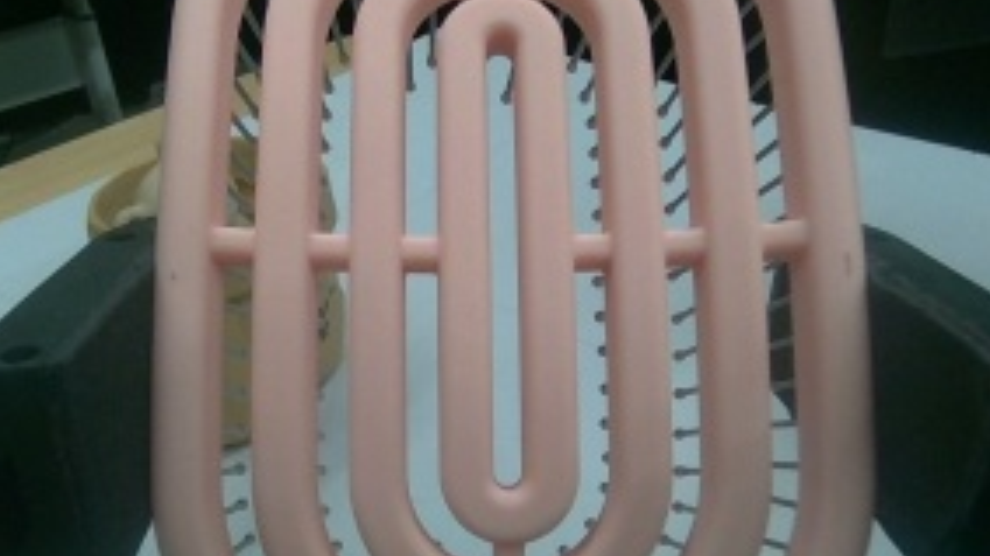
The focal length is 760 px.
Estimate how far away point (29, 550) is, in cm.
7.1
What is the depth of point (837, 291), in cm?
7.8
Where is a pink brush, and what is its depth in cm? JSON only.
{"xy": [288, 533], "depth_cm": 7.5}
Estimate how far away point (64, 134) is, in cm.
174.4
